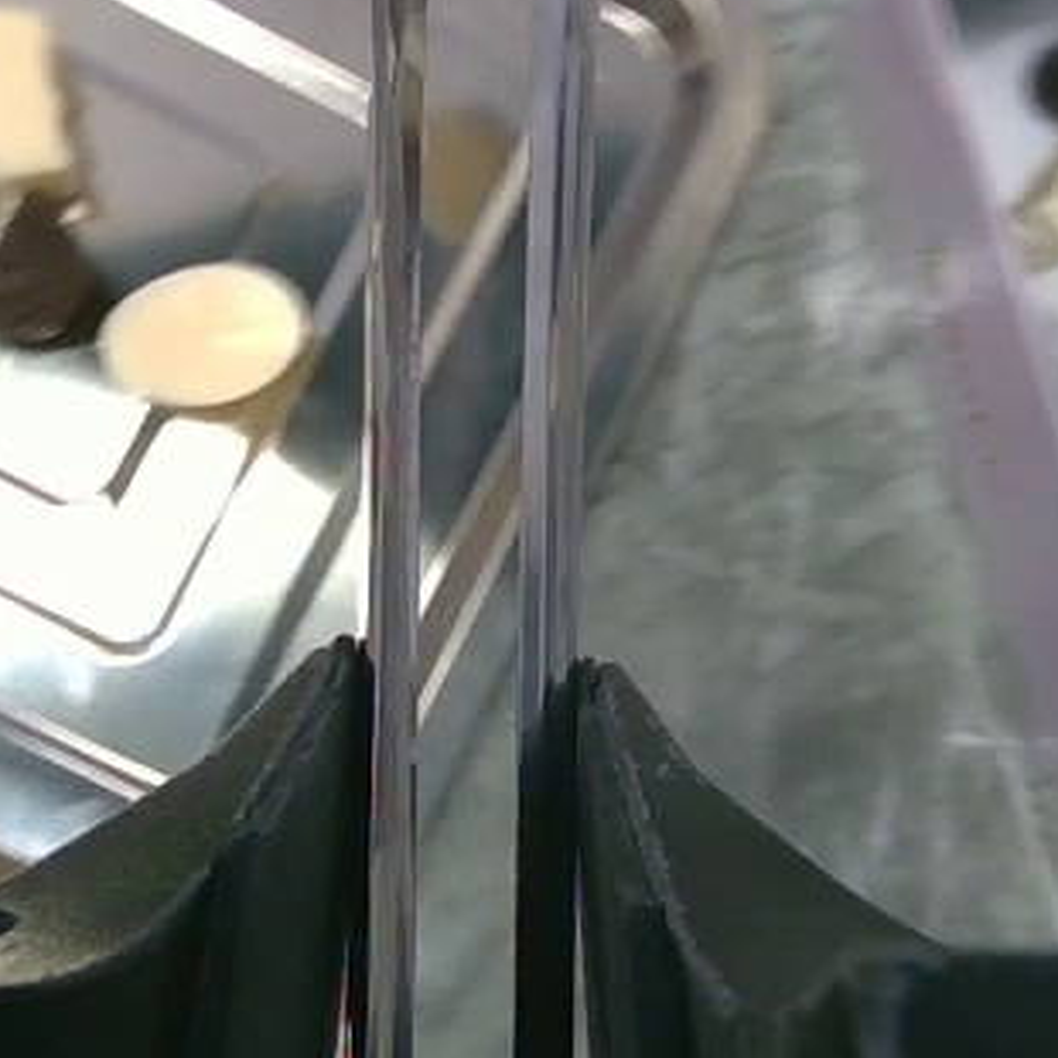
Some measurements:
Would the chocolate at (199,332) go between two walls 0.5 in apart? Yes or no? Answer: No.
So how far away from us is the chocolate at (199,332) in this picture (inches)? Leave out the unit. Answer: 10.4
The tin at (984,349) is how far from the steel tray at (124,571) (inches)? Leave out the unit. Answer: 7.2
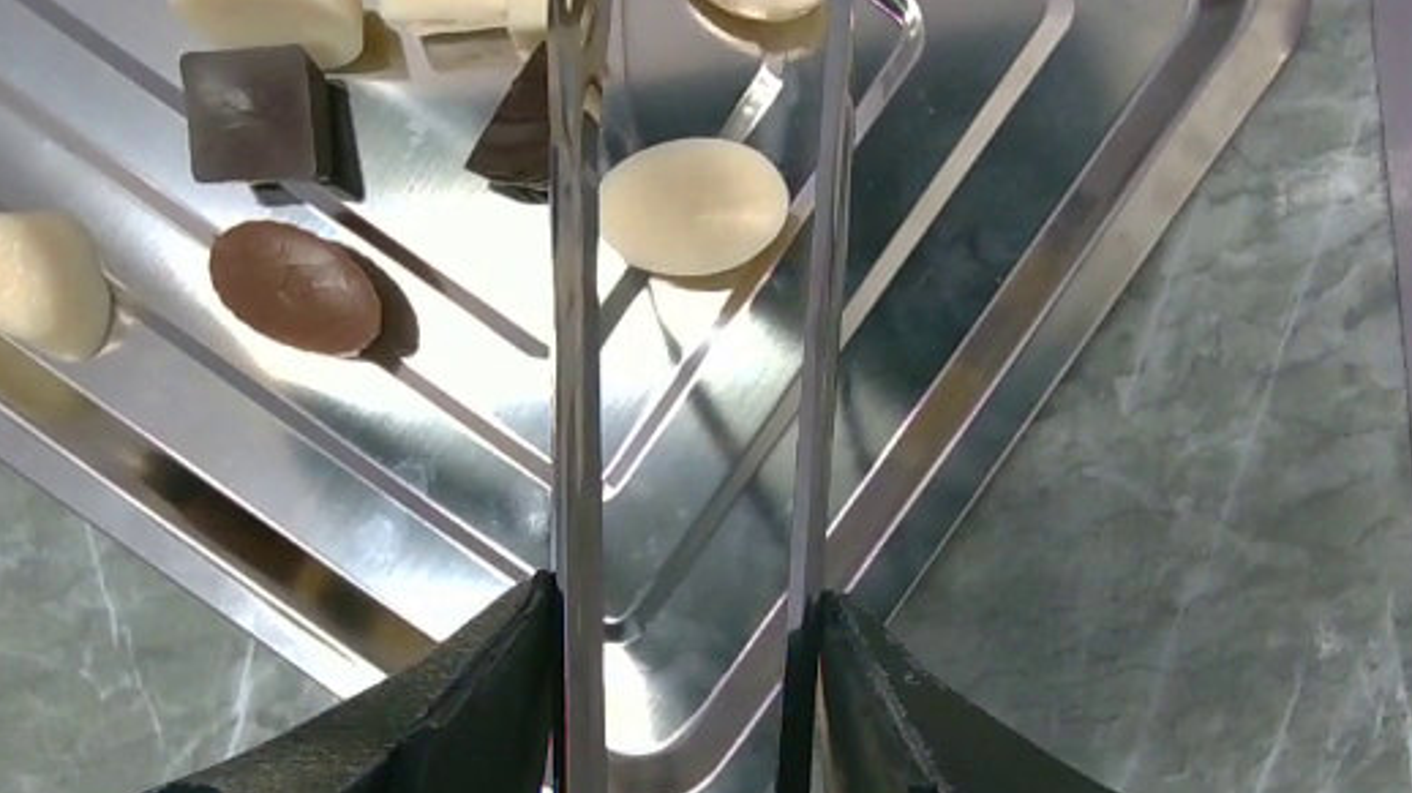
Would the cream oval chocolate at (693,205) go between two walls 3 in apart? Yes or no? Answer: Yes.
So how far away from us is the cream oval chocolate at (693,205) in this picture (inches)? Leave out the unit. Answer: 8.5
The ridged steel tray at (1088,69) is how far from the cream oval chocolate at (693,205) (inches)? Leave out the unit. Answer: 3.6
